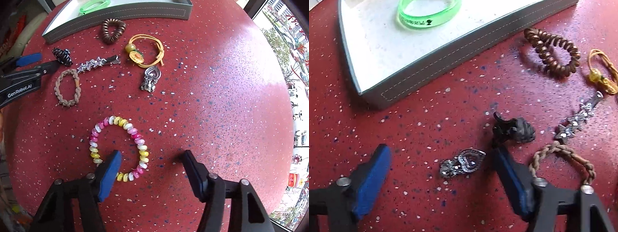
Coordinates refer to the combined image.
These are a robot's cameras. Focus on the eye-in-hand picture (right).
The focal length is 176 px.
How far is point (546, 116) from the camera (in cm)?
12.2
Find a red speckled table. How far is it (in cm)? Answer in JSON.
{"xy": [411, 219], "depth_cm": 11.2}
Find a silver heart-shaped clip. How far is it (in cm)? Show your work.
Pixel: (462, 164)
Edge pixels: (439, 172), (486, 154)
Span in the image = √((486 - 439)² + (172 - 154)²) = 50 px
Real span ≈ 3.6 cm
Distance = focal length × real span / span in the image = 176 × 3.6 / 50 = 12.7 cm
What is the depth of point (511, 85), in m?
0.137
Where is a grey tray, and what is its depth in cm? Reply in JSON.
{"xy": [468, 40], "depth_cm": 12.6}
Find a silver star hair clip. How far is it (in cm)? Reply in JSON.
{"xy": [578, 118], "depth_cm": 11.0}
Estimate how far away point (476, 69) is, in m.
0.148
